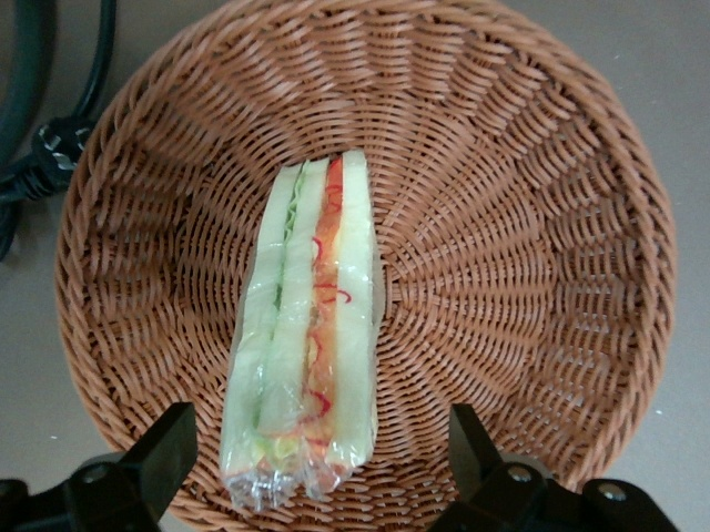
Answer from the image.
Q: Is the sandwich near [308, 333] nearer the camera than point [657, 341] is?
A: yes
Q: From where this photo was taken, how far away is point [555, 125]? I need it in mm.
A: The camera is 205 mm from point [555, 125].
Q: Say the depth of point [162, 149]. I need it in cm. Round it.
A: Approximately 21 cm.
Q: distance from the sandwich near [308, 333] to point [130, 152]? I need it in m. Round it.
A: roughly 0.13 m
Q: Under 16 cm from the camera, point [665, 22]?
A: no
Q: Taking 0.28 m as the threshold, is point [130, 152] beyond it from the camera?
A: no
